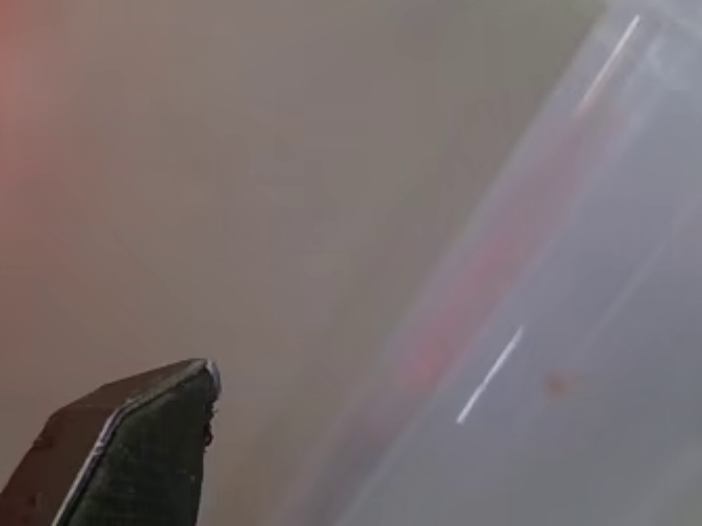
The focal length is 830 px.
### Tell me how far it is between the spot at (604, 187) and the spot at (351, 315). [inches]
1.4

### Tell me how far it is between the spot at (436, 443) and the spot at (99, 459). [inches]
1.8

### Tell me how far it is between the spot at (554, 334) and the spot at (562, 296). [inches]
0.2

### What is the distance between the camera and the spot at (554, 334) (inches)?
3.8

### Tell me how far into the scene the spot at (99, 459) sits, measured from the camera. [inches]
2.8

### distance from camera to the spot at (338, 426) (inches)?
4.3

